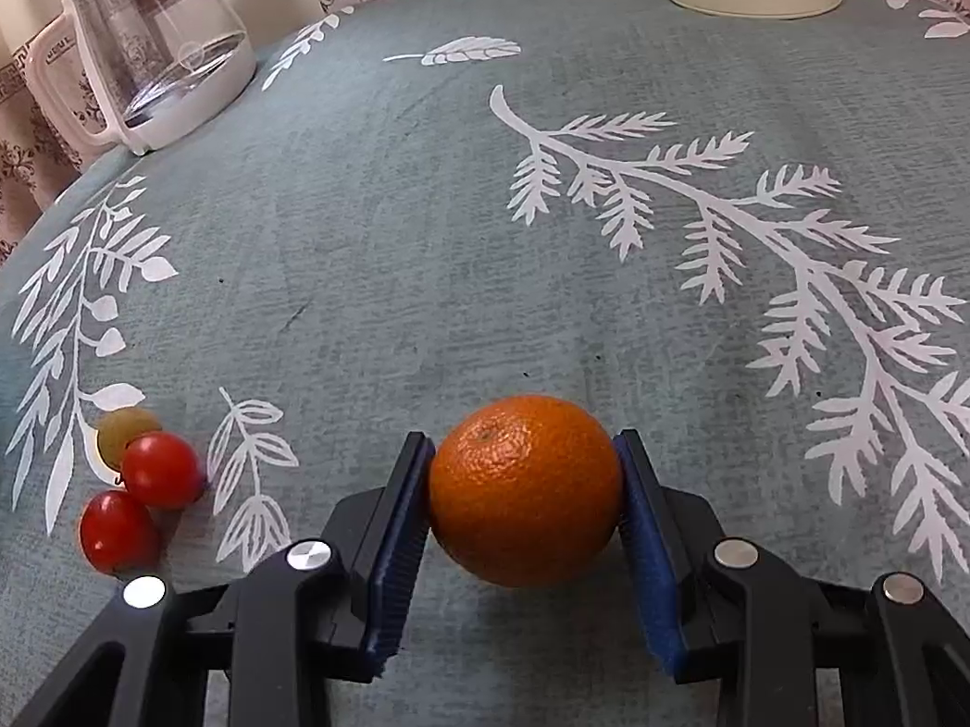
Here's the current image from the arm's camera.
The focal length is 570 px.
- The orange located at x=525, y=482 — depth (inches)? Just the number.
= 4
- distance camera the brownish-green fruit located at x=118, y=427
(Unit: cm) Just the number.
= 16
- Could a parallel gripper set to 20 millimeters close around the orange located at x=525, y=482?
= no
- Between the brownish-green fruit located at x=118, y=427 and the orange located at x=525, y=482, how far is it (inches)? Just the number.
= 6
